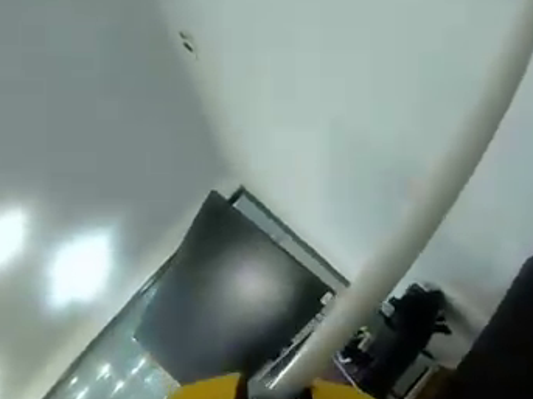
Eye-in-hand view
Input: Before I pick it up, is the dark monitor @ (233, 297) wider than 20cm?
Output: yep
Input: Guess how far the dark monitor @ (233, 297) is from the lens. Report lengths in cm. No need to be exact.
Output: 82cm
